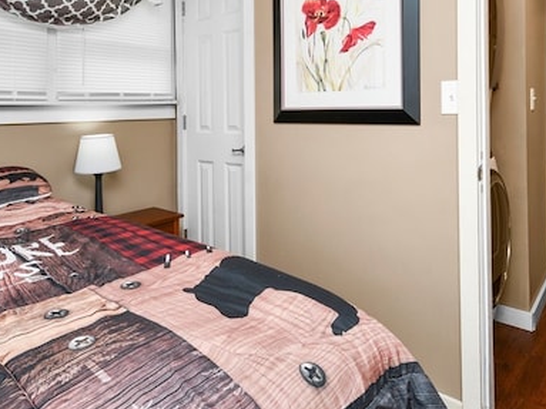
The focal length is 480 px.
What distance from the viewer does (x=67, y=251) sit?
1.62 m

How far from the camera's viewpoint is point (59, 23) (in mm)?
2570

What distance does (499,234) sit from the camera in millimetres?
2523

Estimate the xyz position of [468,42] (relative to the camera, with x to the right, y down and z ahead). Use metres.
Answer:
(0.74, -0.61, 1.74)

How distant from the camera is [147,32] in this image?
3071 millimetres

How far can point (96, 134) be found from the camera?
287 centimetres

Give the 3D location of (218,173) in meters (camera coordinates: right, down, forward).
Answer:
(-0.35, -0.21, 3.10)

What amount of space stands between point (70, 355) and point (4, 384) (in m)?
0.12

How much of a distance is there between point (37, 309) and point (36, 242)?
1.85ft

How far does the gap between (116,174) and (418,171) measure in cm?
196

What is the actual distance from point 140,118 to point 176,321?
2.30 meters

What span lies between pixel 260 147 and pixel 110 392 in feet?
6.19

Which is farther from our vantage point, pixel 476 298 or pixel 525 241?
pixel 525 241

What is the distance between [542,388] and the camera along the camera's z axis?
6.98ft

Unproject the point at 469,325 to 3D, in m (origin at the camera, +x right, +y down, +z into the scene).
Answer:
(0.76, 0.47, 1.88)

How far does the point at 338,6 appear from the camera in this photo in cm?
212

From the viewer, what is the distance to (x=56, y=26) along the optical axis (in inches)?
102

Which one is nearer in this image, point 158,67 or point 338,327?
point 338,327

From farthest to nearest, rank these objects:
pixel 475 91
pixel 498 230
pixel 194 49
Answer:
1. pixel 194 49
2. pixel 498 230
3. pixel 475 91

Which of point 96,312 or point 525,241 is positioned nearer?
point 96,312

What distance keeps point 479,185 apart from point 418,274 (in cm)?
46

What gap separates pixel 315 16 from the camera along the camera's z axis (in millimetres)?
2209

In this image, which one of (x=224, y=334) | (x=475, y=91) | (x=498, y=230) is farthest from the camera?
(x=498, y=230)
